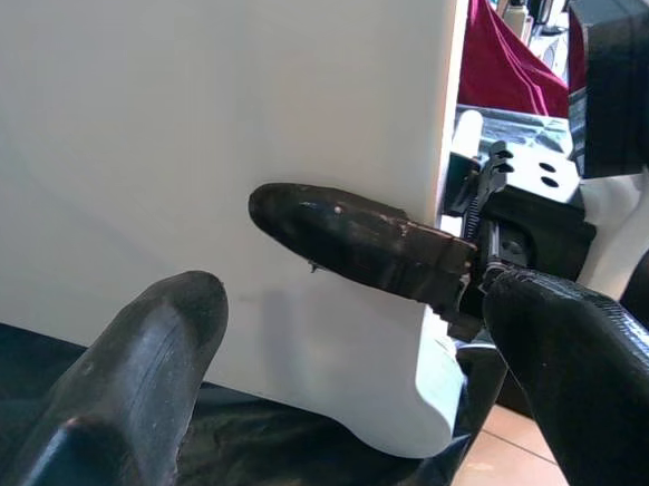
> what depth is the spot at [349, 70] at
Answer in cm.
The camera is 12 centimeters from the spot at [349, 70].
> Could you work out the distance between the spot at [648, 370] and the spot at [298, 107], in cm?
About 11 centimeters.
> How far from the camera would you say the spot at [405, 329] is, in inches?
The camera is 7 inches from the spot at [405, 329].
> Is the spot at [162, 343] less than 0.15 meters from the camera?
Yes.
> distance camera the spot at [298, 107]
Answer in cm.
The depth is 13 centimeters.
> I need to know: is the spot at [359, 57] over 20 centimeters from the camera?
No.
